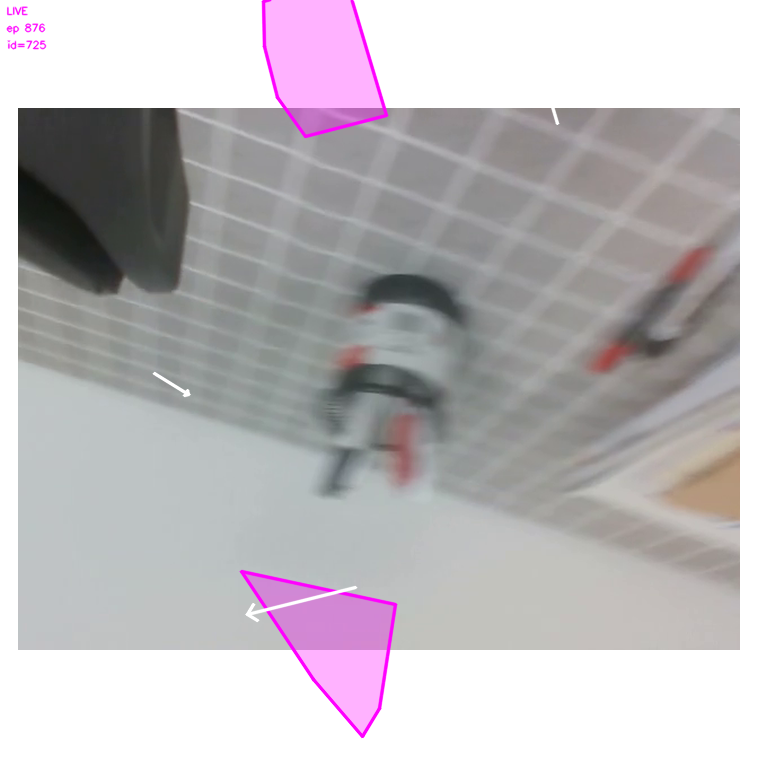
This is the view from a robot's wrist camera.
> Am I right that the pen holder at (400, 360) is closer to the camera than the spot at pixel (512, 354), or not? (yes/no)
Yes.
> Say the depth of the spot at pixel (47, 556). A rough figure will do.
About 65 centimeters.
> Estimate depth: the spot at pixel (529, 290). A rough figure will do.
About 48 centimeters.
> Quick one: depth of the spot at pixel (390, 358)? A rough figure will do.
About 45 centimeters.
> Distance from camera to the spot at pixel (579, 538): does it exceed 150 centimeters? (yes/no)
No.
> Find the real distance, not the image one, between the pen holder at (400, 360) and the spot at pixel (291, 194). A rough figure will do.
About 13 centimeters.
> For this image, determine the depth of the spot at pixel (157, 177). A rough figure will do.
About 10 centimeters.
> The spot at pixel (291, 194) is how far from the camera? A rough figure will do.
About 44 centimeters.
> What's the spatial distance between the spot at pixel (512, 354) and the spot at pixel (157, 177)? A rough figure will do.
About 47 centimeters.
